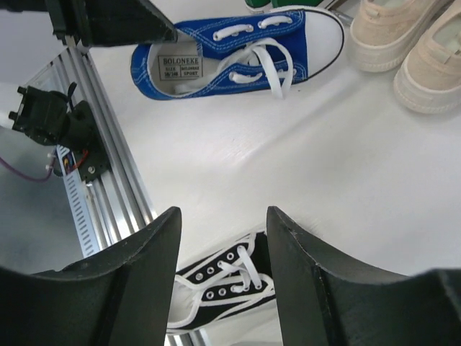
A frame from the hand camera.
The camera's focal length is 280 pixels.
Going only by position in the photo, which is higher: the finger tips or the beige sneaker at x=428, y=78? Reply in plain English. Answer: The beige sneaker at x=428, y=78 is higher in the photo.
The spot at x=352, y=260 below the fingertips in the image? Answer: Yes.
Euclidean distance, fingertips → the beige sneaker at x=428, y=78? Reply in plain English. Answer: Straight-line range from the fingertips to the beige sneaker at x=428, y=78: 0.292 metres.
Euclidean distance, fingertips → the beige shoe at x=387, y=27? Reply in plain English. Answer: Straight-line range from the fingertips to the beige shoe at x=387, y=27: 0.312 metres.
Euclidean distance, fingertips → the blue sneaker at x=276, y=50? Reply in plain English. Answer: Straight-line range from the fingertips to the blue sneaker at x=276, y=50: 0.212 metres.
